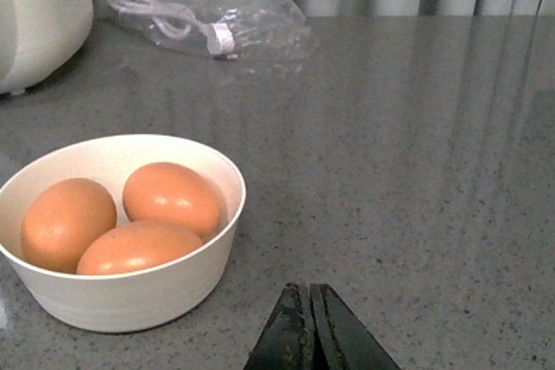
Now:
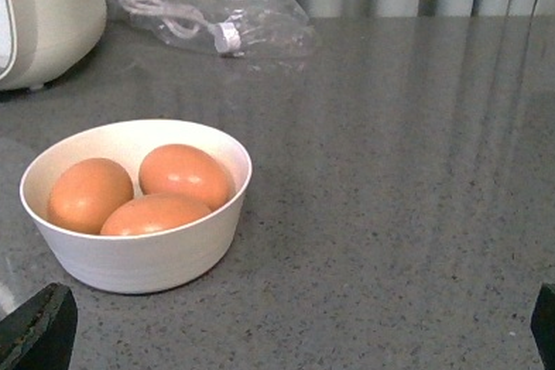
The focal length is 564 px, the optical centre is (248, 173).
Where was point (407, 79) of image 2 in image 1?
[409, 84]
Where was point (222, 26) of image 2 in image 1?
[215, 26]
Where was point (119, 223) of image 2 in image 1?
[98, 258]
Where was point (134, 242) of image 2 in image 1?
[115, 281]
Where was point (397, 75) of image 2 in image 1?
[399, 80]
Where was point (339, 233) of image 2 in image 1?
[341, 260]
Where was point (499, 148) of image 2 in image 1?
[509, 162]
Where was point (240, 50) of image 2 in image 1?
[234, 52]
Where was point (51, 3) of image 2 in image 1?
[32, 4]
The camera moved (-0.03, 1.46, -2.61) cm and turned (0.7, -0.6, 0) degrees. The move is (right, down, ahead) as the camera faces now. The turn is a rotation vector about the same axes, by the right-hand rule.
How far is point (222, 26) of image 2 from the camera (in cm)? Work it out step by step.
In image 1: (215, 26)
Lens distortion: small
Corrected for the turn = (215, 26) rotated by (-0.7, 0.6, 0) degrees = (221, 33)
Shift in y = 33 - 26 = 7 px, too small to triangulate
Estimated depth ≈ 56.9 cm
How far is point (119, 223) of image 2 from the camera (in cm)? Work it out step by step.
In image 1: (98, 258)
Lens distortion: small
Corrected for the turn = (98, 258) rotated by (-0.7, 0.6, 0) degrees = (104, 265)
Shift in y = 265 - 223 = 42 px
Pixels from centre = 265 - 173 = 92 px
Depth = (focal length * move down - pixels from centre * move ahead) / shift = (564 * 1.46 - 92 * (-2.61)) / 42 = (823.44 - (-240.12)) / 42 = 1063.56 / 42 = 25.3 cm
